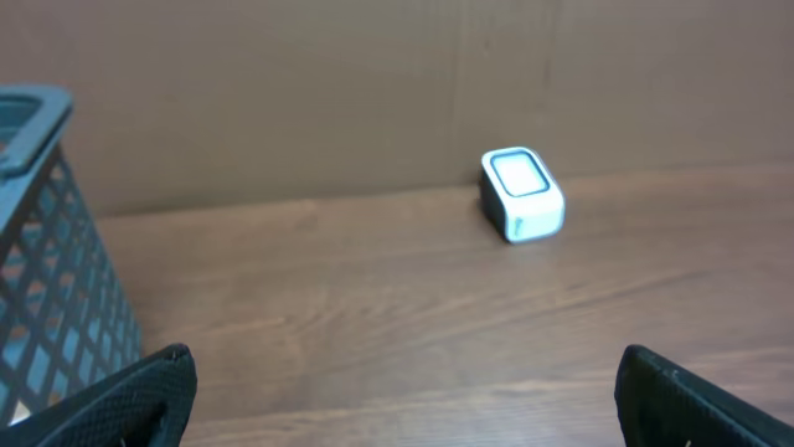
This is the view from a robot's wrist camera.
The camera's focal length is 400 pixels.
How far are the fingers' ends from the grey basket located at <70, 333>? Approximately 28.4 cm
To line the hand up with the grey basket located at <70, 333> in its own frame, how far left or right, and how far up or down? Left 22.1 cm, down 11.2 cm
